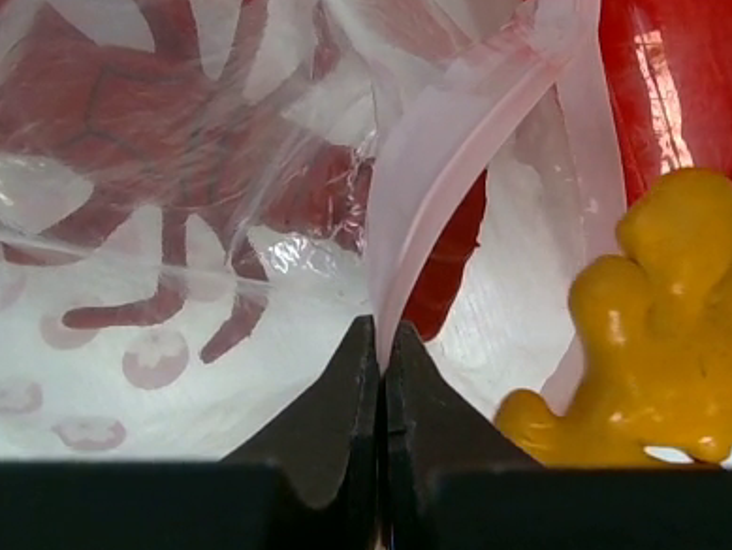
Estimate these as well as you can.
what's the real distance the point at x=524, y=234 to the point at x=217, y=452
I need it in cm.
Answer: 18.7 centimeters.
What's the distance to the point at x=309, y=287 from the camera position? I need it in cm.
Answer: 34.4 centimeters.
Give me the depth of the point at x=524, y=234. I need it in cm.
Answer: 36.0 centimeters.
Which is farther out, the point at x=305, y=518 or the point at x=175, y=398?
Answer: The point at x=175, y=398.
